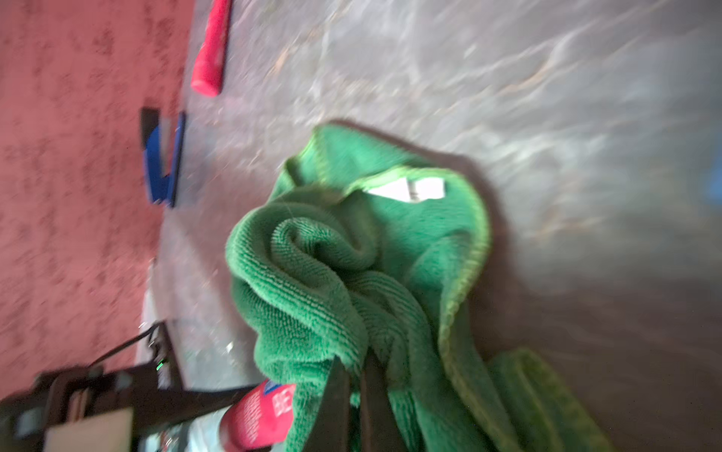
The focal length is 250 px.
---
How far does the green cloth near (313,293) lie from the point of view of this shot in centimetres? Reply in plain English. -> The green cloth near (313,293) appears at a camera distance of 9.0 centimetres.
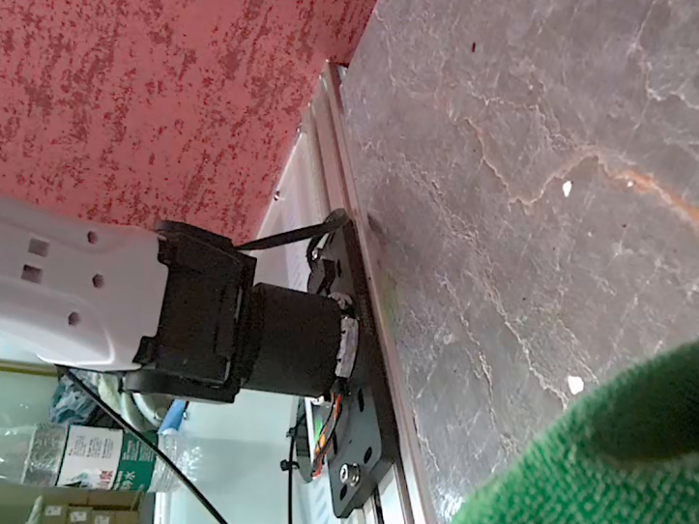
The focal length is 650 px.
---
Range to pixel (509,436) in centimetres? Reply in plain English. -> The z-distance from the camera to pixel (509,436) is 27.0 centimetres.
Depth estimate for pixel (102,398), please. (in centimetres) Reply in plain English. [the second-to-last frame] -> The z-distance from the camera to pixel (102,398) is 13.7 centimetres.
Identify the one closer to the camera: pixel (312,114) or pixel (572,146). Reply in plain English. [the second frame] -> Of pixel (572,146) and pixel (312,114), the one nearer the lens is pixel (572,146).
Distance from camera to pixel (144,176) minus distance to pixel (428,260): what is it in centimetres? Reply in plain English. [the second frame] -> Relative to the camera, pixel (144,176) is deeper than pixel (428,260) by 35.3 centimetres.
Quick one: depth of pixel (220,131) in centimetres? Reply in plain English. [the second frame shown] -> Relative to the camera, pixel (220,131) sits at a depth of 70.3 centimetres.
